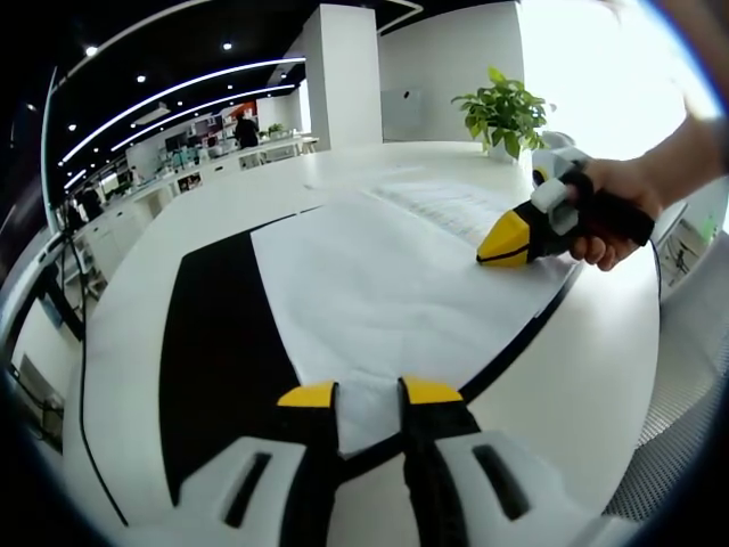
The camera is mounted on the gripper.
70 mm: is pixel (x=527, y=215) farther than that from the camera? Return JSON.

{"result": true}

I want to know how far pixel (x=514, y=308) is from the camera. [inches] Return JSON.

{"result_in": 5.9}

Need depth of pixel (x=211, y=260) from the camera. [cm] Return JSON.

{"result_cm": 25.0}

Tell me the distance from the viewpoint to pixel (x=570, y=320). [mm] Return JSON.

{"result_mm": 140}

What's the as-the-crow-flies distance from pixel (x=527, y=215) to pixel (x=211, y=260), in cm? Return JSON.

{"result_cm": 33.5}

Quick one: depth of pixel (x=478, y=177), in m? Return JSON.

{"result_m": 0.482}

